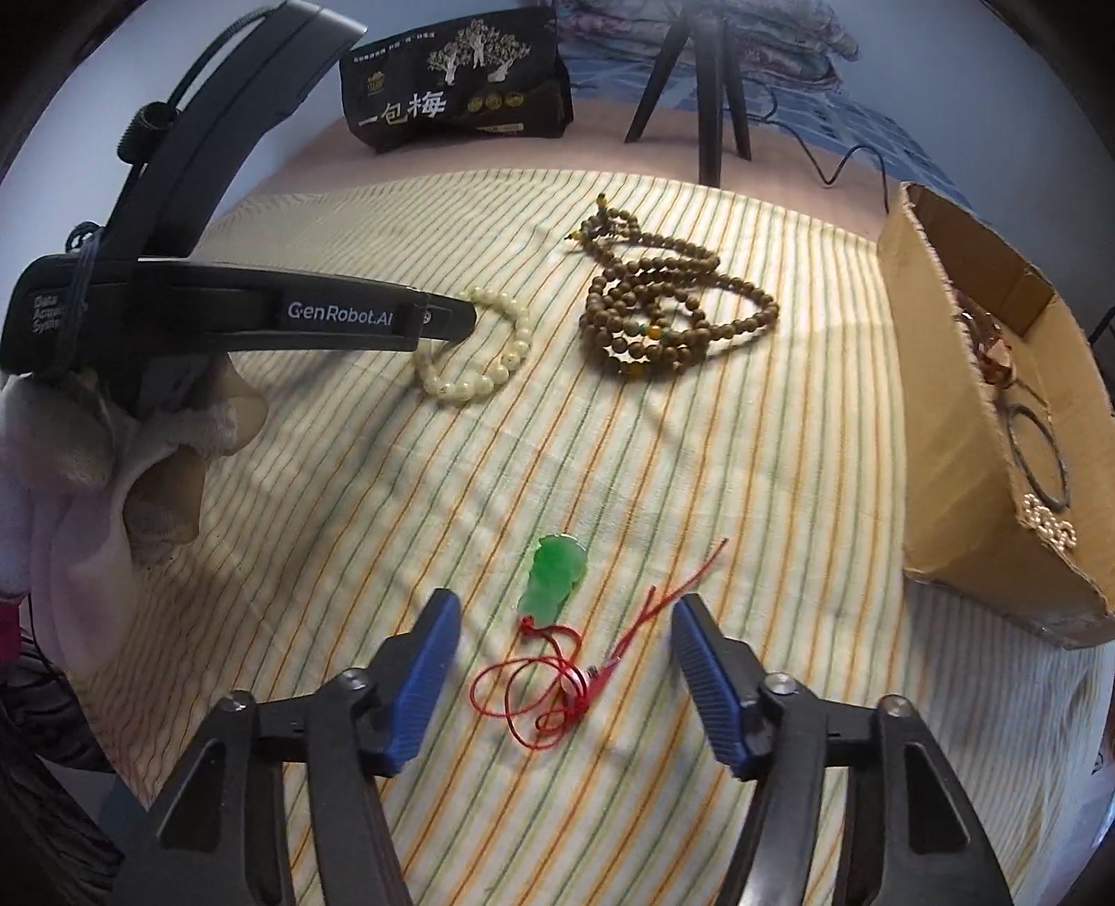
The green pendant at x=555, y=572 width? ~1.6 cm
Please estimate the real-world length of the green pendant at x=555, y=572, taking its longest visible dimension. ~3.1 cm
